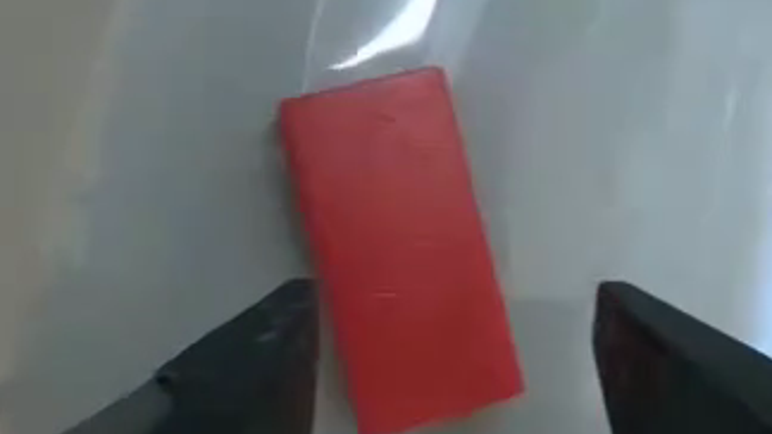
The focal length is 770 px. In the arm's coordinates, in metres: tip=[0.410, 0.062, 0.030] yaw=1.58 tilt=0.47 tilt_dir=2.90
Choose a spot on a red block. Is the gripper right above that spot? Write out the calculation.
Red block: pixel (401, 253)
Spot straight below the gripper: (443, 311)
Offset right in the image ~ -0.008 m
Offset up in the image ~ 0.010 m
Image right, in the arm's axes = (cos(yaw), sin(yaw)) = (cos(1.58), sin(1.58)) = (-0.009, 1.000)
Image up, in the arm's axes = (-sin(yaw), cos(yaw)) = (-1.000, -0.009)
Move = offset right * image right + offset up * image up = -0.008 * (-0.009, 1.000) + 0.010 * (-1.000, -0.009) = (-0.010, -0.008) m
Target = tip + move = (0.410, 0.062) + (-0.010, -0.008) = (0.400, 0.054) m
Distance to move = sqrt((-0.010)**2 + (-0.008)**2) = 0.013 m
Lined up (within 0.02 m)? 0.013 < 0.02, so yes
